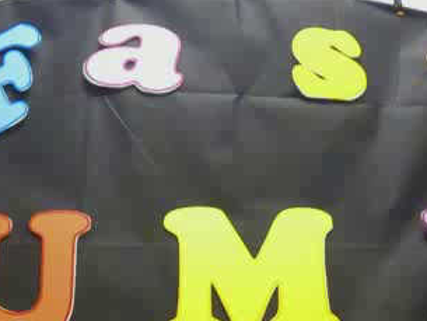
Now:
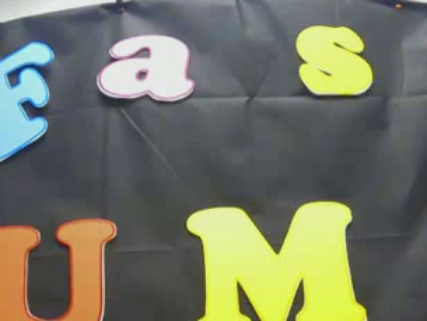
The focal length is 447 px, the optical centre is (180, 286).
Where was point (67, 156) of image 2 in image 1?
[47, 143]
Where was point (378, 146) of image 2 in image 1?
[365, 155]
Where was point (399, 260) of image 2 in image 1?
[377, 272]
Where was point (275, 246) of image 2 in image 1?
[252, 249]
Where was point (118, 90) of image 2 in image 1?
[104, 78]
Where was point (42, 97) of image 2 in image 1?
[26, 81]
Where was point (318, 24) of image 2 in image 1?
[316, 26]
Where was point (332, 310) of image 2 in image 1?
[305, 319]
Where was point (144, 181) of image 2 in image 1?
[124, 174]
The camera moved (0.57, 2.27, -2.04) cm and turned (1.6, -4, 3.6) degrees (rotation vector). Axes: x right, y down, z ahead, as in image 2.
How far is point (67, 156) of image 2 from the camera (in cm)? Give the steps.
Same point in image 1: (47, 143)
Lens distortion: too large to triangulate
Depth ≈ 90.7 cm
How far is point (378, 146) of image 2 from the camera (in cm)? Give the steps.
Same point in image 1: (365, 155)
Lens distortion: too large to triangulate
Depth ≈ 86.1 cm
